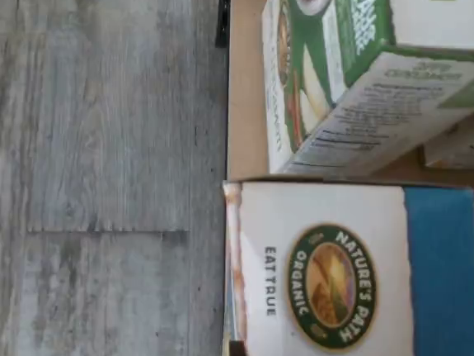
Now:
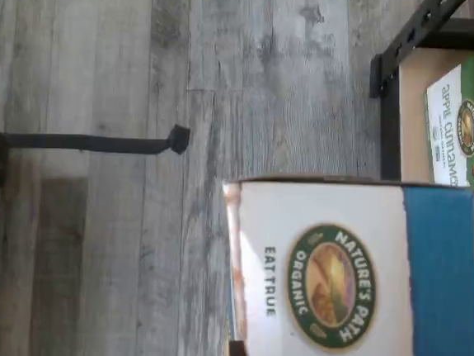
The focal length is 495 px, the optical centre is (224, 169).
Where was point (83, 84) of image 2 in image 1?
out of view
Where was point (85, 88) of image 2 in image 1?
out of view
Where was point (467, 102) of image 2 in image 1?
[283, 7]
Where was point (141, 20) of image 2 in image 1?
out of view
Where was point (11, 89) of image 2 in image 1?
out of view
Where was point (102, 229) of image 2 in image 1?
out of view
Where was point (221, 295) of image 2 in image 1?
out of view
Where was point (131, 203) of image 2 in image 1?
out of view
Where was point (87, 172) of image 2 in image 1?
out of view
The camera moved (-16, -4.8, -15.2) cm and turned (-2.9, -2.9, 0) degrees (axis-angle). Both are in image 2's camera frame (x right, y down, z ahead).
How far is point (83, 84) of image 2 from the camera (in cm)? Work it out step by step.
Same point in image 1: out of view, so can't triangulate
Depth ≈ 61.3 cm
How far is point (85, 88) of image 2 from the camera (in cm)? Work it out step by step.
Same point in image 1: out of view, so can't triangulate
Depth ≈ 61.2 cm
